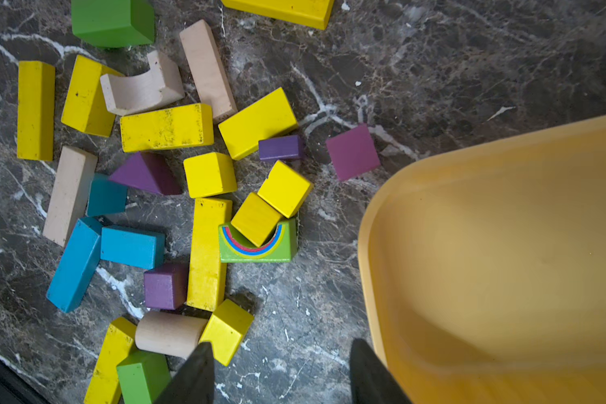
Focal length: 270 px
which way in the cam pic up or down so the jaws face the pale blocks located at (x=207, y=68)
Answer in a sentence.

Move up in the image.

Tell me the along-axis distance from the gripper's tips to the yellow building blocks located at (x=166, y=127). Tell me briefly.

Approximately 16.7 centimeters.

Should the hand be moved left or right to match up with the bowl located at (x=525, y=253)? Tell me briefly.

Right, that's it.

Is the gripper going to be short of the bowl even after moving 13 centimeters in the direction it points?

Nope.

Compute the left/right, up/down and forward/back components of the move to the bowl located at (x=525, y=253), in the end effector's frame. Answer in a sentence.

The hand-frame displacement from the fingertips to the bowl located at (x=525, y=253) is 17.0 centimeters to the right, 2.9 centimeters down and 9.4 centimeters forward.

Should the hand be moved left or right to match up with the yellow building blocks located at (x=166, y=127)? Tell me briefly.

Should be left.

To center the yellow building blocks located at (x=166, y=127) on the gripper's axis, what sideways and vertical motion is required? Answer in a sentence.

Shift 9.8 centimeters to the left and 3.6 centimeters up.

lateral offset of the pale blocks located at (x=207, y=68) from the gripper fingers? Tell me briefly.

Best guess: 6.3 centimeters to the left.

